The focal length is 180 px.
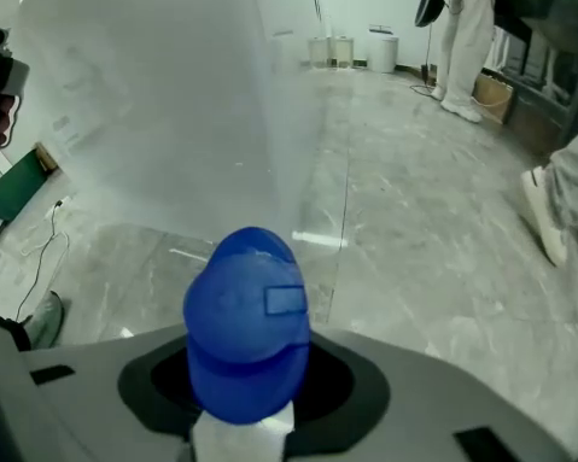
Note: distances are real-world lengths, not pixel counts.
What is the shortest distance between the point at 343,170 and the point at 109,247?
0.715m

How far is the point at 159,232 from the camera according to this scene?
401 mm

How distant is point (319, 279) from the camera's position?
322mm

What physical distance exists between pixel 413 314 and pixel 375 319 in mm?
70

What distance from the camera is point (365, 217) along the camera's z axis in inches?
15.61

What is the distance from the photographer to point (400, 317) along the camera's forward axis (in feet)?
0.898

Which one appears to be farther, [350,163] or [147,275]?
[350,163]

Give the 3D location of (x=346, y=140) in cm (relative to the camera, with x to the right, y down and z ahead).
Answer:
(20.9, -31.1, 60.0)

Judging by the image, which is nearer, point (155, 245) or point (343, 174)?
point (155, 245)

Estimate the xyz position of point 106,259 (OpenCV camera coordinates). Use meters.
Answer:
(-0.497, 0.084, 0.348)

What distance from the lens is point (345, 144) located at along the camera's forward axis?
0.585 metres

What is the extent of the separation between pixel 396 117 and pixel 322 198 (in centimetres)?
69.0

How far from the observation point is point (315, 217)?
0.402 metres

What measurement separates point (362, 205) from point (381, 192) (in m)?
0.075

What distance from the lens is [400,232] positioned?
0.370m

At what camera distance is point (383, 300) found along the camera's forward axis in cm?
29.3

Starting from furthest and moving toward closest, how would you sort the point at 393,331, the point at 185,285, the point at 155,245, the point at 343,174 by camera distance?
the point at 343,174
the point at 155,245
the point at 185,285
the point at 393,331

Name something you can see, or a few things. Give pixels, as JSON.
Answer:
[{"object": "bottle", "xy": [244, 327]}]
